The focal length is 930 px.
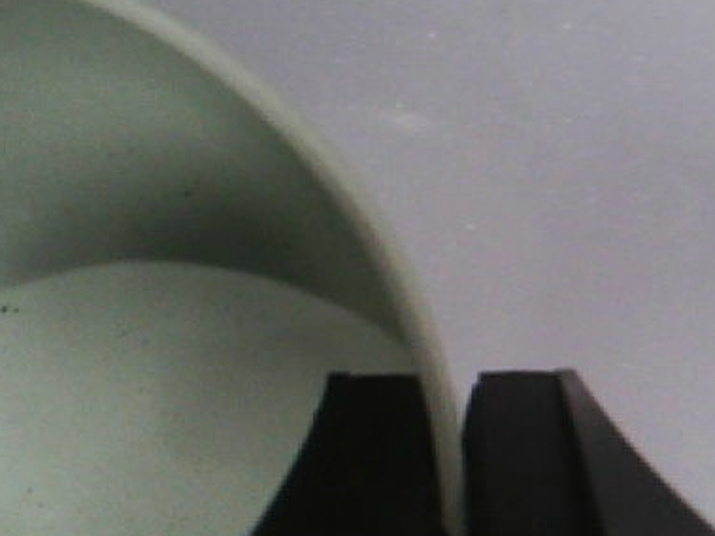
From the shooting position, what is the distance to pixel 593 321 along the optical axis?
18.7cm

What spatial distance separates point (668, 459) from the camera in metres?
0.184

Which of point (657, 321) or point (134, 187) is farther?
point (657, 321)

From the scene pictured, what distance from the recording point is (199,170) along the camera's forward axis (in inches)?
6.21

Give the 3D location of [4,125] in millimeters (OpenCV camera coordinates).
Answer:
(-56, -23, 153)

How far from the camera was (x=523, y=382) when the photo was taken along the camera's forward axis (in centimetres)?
11.2

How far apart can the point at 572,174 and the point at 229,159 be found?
0.072m

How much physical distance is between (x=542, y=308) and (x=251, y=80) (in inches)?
3.03

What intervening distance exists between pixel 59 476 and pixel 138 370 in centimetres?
2.1

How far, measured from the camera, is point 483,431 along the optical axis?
0.103 m

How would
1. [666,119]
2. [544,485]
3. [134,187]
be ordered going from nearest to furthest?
[544,485]
[134,187]
[666,119]

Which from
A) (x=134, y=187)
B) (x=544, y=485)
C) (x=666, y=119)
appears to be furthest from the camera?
(x=666, y=119)

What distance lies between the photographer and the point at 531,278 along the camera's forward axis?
0.189 meters

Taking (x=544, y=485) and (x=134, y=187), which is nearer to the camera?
(x=544, y=485)

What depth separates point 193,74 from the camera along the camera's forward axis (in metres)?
0.185

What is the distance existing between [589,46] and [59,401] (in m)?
0.120

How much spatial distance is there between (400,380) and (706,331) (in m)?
0.095

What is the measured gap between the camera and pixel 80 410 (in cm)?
16.9

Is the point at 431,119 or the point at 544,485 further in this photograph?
the point at 431,119

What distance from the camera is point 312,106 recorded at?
0.652 feet

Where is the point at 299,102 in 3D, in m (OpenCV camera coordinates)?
(-0.013, -0.035, 0.199)

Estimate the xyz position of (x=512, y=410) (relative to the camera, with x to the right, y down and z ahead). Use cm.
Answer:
(1.8, 1.6, 10.6)

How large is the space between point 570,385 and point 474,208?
0.285 feet
